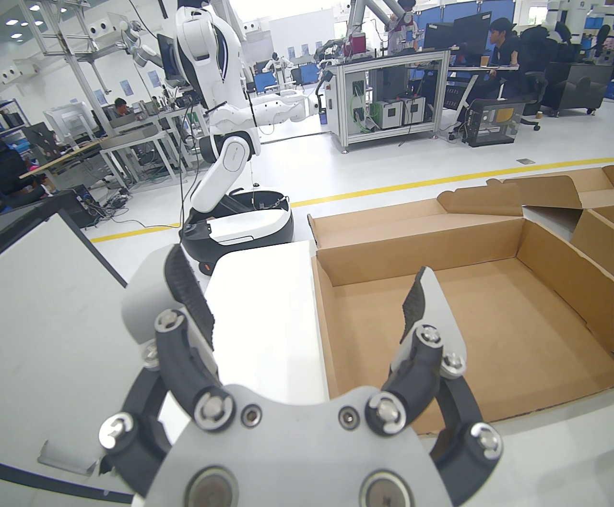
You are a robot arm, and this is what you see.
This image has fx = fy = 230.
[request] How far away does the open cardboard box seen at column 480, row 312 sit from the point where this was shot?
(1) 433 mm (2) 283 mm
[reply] (2) 283 mm
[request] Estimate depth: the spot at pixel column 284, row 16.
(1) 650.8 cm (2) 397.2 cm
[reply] (2) 397.2 cm
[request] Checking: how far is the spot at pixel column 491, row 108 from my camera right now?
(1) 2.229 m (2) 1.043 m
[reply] (1) 2.229 m
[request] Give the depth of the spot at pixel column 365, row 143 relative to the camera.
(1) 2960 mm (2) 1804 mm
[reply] (1) 2960 mm
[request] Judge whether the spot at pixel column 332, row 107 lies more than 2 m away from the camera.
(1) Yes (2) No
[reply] (1) Yes
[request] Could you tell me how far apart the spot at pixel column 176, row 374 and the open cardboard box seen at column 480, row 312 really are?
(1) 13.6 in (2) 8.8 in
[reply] (1) 13.6 in
